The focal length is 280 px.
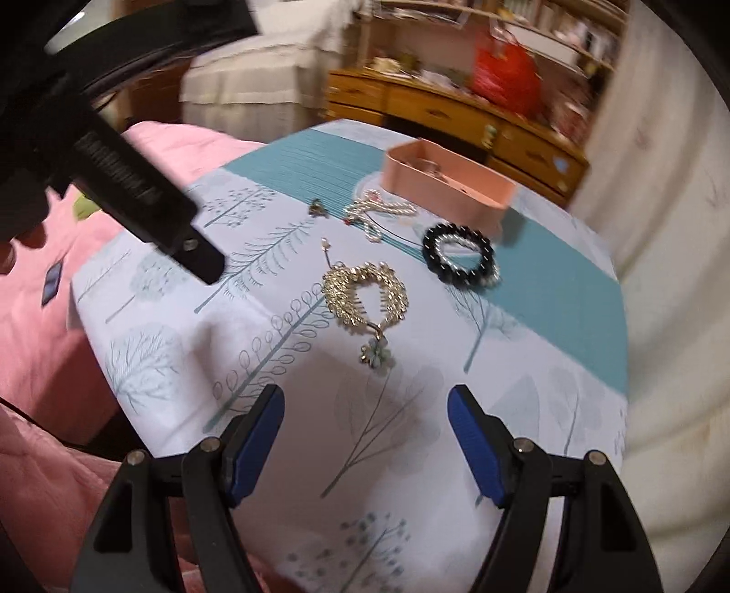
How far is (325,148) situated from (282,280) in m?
0.321

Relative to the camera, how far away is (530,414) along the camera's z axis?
190 millimetres

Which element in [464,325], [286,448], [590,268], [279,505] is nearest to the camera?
[279,505]

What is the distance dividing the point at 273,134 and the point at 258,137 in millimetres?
140

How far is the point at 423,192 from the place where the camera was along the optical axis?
0.319 metres

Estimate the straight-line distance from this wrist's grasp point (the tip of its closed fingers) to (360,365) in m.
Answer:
0.074

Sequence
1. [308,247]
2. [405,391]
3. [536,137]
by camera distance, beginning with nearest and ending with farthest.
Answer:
1. [405,391]
2. [308,247]
3. [536,137]

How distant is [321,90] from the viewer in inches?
42.23

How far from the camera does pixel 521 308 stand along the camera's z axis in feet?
0.838

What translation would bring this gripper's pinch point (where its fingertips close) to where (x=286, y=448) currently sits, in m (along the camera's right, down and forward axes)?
(-0.053, 0.051, 0.033)

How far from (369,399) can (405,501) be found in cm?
7.6

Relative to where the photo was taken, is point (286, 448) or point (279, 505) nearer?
point (279, 505)

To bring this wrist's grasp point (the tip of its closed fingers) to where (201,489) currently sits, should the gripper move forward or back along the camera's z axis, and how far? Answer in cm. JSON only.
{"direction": "back", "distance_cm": 7.6}

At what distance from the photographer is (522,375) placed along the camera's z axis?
211mm

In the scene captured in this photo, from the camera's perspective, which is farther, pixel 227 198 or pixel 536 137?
pixel 536 137

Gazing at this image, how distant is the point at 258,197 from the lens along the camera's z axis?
12.47 inches

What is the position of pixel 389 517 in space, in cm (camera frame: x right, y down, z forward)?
(1.5, 12.8, 14.2)

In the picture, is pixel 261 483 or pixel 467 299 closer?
pixel 261 483

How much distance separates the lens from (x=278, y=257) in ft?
0.847

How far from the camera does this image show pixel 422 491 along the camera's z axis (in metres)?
0.154

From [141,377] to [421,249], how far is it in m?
0.294

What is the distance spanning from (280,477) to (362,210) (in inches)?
11.18

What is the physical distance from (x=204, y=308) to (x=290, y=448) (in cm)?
14.1

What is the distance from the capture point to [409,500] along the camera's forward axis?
150 mm

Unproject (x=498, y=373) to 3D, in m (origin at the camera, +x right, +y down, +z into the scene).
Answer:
(0.110, 0.049, 0.210)

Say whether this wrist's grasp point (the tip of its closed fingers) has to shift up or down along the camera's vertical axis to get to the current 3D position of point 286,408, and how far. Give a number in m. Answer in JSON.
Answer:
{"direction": "down", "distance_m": 0.028}

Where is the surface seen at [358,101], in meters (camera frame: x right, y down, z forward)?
(-0.033, -0.958, 0.992)
